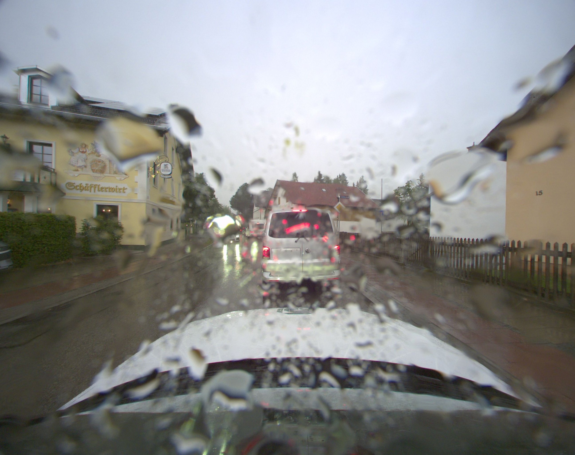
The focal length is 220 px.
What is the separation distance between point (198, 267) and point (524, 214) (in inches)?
437

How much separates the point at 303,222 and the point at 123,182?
1206 cm

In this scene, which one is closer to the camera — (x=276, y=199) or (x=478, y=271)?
(x=478, y=271)

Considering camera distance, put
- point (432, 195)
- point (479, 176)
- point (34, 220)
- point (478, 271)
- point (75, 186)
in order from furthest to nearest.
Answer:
point (432, 195) > point (479, 176) > point (75, 186) > point (34, 220) > point (478, 271)

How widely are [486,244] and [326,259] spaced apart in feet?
11.6

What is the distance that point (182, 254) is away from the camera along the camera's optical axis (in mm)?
12041

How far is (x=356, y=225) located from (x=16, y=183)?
33.2 metres

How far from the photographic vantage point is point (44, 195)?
421 inches

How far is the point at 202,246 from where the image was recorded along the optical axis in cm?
1644

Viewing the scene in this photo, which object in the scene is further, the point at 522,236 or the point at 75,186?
the point at 75,186

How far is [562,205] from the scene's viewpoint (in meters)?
5.68

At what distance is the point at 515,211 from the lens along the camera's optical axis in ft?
21.7

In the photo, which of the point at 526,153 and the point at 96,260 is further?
the point at 96,260

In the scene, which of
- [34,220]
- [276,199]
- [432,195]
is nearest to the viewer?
[34,220]

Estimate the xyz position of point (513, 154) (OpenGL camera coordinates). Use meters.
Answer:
(6.90, 2.20, -6.69)

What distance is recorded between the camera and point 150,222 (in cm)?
1317

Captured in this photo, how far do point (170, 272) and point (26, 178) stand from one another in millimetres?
8575

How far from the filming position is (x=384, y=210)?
23317 mm

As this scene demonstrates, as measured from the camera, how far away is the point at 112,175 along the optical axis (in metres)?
11.7

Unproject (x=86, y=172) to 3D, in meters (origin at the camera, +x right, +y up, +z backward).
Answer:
(-10.83, 2.76, -11.34)

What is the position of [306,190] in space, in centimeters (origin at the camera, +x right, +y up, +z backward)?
(238, 566, -3504)

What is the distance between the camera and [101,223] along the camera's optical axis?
1000 centimetres

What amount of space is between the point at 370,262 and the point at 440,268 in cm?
247
